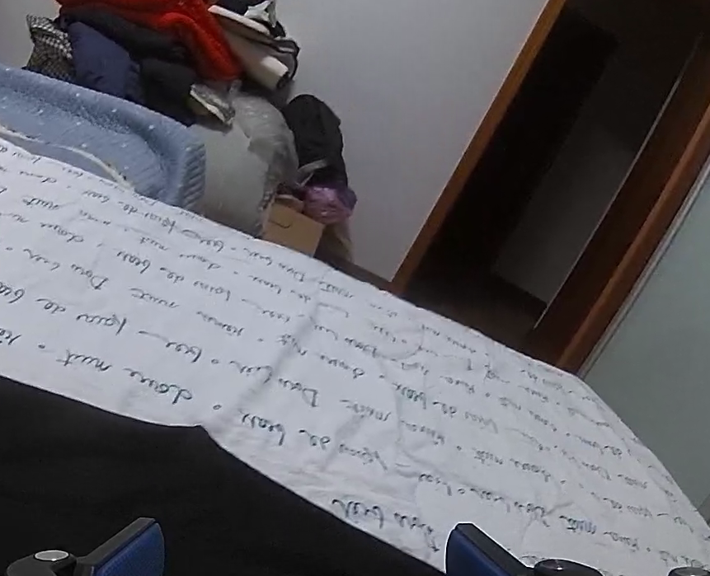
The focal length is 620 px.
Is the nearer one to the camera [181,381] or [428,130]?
[181,381]

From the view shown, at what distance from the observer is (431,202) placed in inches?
107.03

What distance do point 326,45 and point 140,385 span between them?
93.62 inches

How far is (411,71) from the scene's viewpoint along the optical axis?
8.342 ft

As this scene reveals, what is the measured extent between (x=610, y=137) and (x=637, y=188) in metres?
1.153

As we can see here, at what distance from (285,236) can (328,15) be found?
100.6 centimetres

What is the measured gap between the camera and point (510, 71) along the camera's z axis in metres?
2.555

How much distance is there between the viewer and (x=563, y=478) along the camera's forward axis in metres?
0.574

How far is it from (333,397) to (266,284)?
0.199m

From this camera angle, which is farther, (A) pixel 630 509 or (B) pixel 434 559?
(A) pixel 630 509

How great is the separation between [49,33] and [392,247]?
1.690 metres

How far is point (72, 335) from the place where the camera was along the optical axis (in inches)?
15.86

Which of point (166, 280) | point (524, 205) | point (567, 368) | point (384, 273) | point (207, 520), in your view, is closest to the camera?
point (207, 520)

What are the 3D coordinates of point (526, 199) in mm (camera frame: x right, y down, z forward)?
(1094, -591, 3821)

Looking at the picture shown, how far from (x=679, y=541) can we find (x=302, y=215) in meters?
1.918

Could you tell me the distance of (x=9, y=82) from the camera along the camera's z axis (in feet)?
3.541

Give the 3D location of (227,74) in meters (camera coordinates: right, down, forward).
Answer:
(-0.438, -0.772, 2.070)

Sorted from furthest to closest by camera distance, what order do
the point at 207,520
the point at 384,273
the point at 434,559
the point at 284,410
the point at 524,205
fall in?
the point at 524,205 → the point at 384,273 → the point at 284,410 → the point at 434,559 → the point at 207,520

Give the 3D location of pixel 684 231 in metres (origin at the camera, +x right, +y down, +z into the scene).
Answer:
(0.892, -0.185, 1.503)

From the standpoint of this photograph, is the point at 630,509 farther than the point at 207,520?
Yes

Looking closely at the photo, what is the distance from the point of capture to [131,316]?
469mm

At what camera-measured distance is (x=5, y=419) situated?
28.1cm

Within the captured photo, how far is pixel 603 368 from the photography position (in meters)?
1.596
